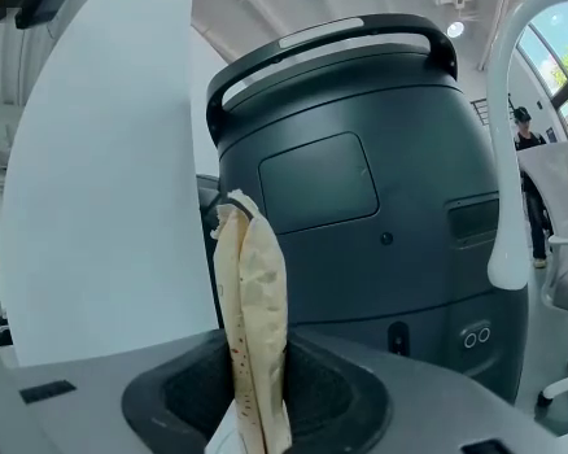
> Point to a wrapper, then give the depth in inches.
[253, 328], 3.0 inches
